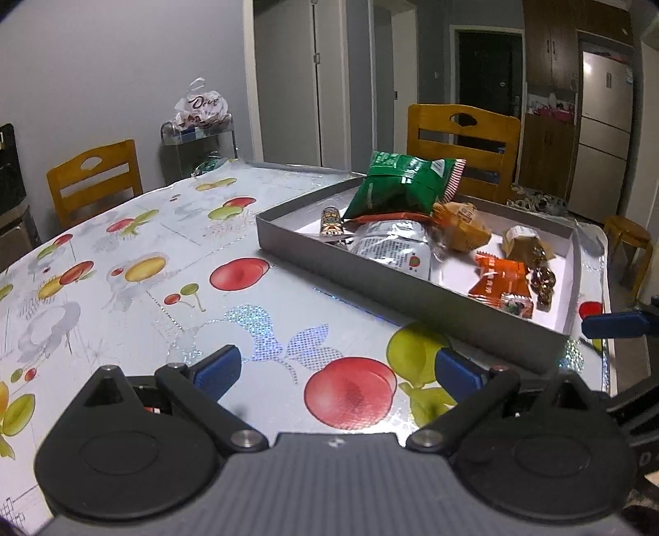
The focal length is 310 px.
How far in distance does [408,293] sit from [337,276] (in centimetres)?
7.0

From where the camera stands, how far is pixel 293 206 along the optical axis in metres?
0.35

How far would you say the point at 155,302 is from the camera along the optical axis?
25.4 cm

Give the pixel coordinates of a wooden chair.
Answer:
[463,140]

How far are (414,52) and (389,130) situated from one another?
3.227 feet

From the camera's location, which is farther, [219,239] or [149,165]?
[149,165]

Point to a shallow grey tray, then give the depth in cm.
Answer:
[330, 264], 25.8 cm

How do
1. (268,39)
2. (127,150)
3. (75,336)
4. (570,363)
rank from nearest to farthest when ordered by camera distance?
(570,363) → (75,336) → (127,150) → (268,39)

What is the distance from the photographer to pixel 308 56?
6.742 feet

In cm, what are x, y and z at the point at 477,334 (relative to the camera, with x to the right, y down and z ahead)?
(9.6, 3.9, 18.6)

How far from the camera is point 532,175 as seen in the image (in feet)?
9.15

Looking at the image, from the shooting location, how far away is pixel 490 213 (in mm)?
322

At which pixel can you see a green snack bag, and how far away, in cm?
(402, 186), 30.1 cm

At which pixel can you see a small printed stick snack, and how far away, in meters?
(332, 221), 0.330 meters

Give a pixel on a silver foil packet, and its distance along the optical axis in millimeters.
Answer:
(391,250), 263 millimeters

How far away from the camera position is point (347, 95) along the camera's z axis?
6.957 feet

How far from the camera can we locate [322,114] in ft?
7.57

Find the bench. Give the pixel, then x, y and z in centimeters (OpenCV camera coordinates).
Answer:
(173, 289), at (-15.8, 1.4, 27.0)

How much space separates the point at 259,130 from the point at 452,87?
294.5cm

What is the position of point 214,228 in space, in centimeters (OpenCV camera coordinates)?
(-16.3, -6.4, 39.0)

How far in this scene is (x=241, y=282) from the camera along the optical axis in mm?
277

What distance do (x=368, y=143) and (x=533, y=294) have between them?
2.61 m
